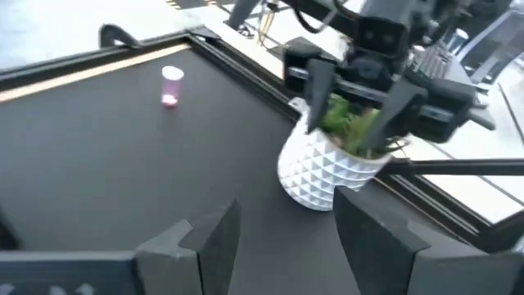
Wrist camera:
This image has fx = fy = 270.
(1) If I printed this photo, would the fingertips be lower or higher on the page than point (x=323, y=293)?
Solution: Higher
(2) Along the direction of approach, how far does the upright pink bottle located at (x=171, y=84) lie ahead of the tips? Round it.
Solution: ~33 cm
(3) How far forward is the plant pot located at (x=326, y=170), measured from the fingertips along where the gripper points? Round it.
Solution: ~22 cm
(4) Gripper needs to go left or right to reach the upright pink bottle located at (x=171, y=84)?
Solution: Left
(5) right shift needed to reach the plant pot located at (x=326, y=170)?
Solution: Yes
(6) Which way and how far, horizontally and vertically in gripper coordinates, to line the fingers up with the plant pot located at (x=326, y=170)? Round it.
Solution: 7 cm right, 9 cm down
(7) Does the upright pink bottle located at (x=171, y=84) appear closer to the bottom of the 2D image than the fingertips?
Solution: No
